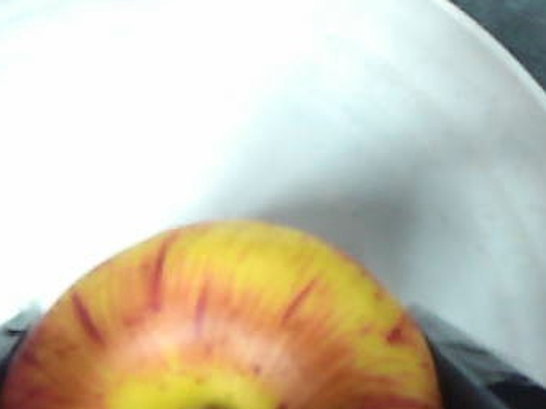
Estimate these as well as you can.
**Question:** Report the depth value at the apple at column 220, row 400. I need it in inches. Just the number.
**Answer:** 3.5

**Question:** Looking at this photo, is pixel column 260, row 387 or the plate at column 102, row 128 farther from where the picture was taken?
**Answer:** plate at column 102, row 128

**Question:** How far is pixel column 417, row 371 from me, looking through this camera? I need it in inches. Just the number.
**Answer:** 3.9

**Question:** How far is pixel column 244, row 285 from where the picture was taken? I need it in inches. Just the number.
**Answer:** 3.7

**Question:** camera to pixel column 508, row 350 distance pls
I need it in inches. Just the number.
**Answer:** 6.1

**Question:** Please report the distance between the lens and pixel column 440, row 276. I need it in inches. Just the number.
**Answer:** 6.3

